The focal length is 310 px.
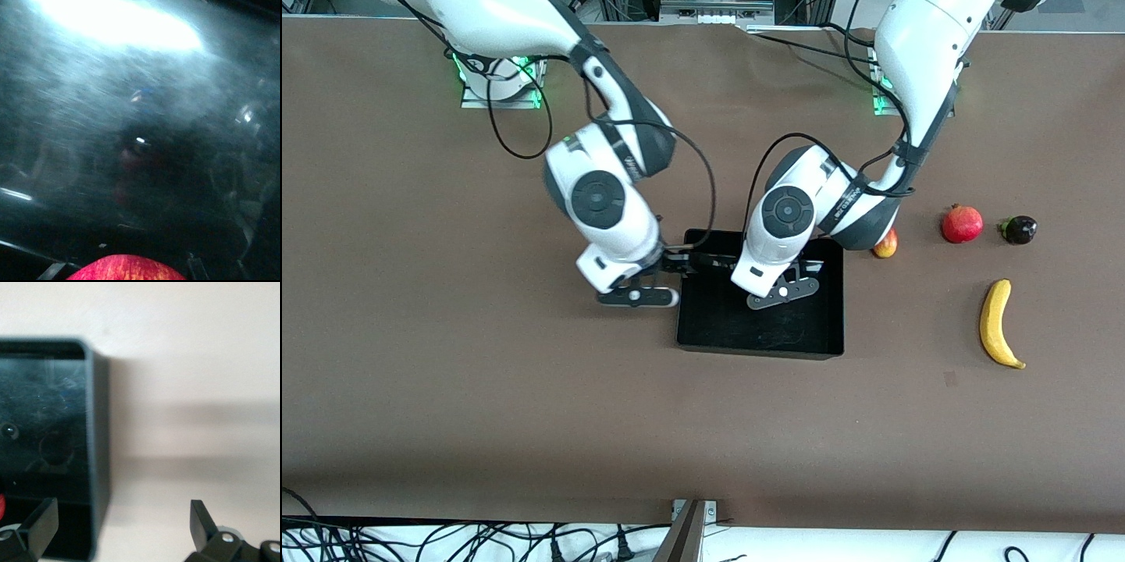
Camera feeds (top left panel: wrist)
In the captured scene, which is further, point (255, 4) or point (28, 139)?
point (28, 139)

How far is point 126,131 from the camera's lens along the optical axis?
0.700 ft

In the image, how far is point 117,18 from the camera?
0.198 metres

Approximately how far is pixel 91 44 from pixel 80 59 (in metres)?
0.012

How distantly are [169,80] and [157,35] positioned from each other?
29mm

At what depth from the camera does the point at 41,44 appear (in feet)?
0.666

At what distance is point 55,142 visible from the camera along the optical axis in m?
0.218

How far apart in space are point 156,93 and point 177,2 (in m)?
0.057

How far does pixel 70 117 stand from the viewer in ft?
0.700

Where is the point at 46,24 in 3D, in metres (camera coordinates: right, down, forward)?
(-0.059, -0.073, 0.200)

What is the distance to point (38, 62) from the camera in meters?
0.206

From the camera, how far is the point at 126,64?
204 millimetres

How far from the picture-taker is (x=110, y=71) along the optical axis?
20.5cm

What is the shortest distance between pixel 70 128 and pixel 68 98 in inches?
0.80

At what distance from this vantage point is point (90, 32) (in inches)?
7.88

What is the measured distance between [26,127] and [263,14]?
17.2cm

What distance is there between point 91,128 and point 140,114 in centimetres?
3.5

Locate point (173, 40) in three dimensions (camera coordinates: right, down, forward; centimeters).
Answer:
(2.1, -6.3, 19.9)

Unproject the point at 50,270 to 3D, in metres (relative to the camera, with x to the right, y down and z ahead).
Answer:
(-0.042, 0.061, 0.142)
